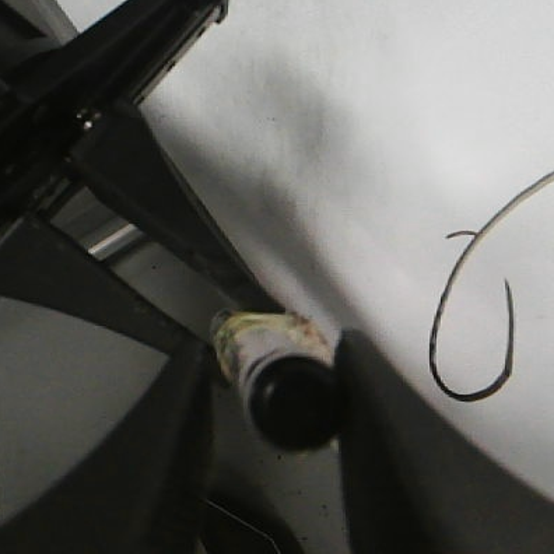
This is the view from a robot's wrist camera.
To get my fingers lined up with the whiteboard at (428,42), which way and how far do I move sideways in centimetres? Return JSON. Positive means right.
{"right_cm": 6.2}
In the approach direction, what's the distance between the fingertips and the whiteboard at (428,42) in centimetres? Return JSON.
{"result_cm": 16.3}
